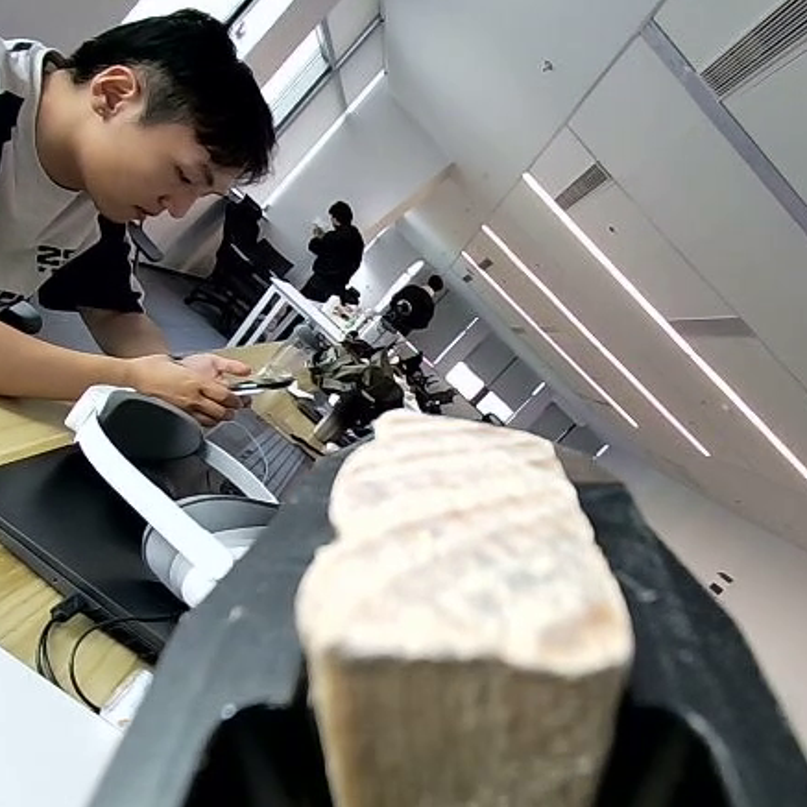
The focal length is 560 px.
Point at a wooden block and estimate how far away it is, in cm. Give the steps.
Pixel: (460, 612)
Edges: (303, 640), (630, 640)
Size in the image = 630 - 303 = 327 px
Physical size: about 3.3 cm
Distance = focal length * physical size / size in the image = 560 * 3.3 / 327 = 5.7 cm
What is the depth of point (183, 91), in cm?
65.2
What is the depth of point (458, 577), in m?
0.063
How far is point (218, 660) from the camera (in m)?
0.057
